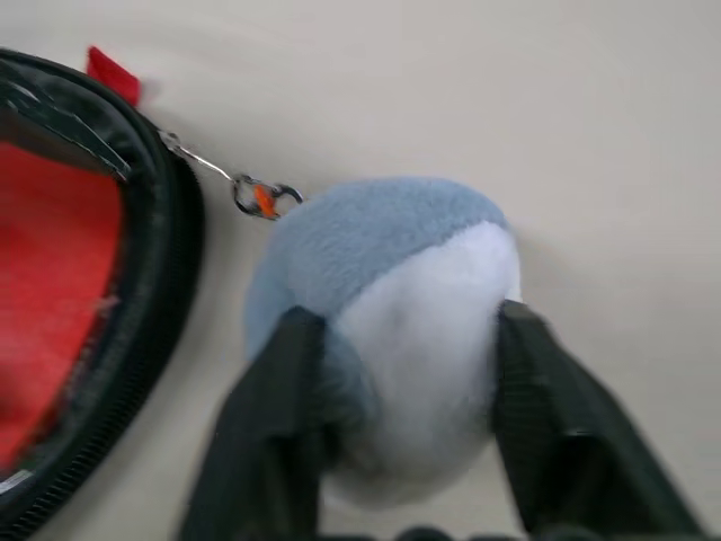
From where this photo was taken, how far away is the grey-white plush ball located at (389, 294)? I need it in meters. It's roughly 0.077 meters from the lens.
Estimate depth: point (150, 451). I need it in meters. The camera is 0.116 meters from point (150, 451).
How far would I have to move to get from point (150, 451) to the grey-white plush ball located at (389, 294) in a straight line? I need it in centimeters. Just about 8.4 centimeters.
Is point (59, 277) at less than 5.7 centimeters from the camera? no
